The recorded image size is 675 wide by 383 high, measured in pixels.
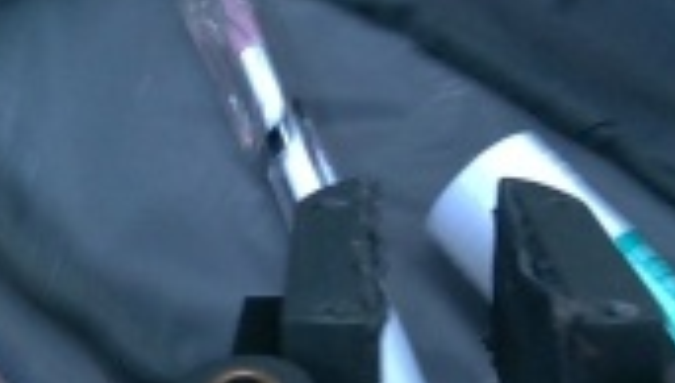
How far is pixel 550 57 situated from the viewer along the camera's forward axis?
17.7 cm

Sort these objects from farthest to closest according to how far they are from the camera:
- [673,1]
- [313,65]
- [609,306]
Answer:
[313,65]
[673,1]
[609,306]

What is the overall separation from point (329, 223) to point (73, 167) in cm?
8.8

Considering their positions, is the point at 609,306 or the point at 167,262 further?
the point at 167,262

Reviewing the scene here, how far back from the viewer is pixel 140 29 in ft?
0.609

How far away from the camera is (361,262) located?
0.084 metres

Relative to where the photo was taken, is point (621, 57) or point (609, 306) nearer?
point (609, 306)

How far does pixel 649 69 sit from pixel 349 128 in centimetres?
6.1

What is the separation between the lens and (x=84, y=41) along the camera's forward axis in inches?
7.16

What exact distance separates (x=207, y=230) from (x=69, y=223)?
2.5 cm

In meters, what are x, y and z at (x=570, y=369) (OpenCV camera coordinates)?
(0.020, 0.016, 0.074)

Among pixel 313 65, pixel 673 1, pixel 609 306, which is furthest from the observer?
pixel 313 65

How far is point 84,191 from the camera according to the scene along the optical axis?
16.3 centimetres

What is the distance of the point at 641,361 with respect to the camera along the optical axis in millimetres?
73

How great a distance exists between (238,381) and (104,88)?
0.118m

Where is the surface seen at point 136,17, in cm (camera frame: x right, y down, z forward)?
(-4.3, -3.7, 18.7)

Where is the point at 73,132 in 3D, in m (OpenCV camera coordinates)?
(-0.051, -0.012, 0.169)

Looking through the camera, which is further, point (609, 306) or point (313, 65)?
point (313, 65)

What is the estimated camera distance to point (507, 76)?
7.11 inches

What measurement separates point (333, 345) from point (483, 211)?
6.9cm

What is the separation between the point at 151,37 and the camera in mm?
185

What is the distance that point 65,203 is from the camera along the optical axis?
0.526 ft

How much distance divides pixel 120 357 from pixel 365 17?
0.298ft
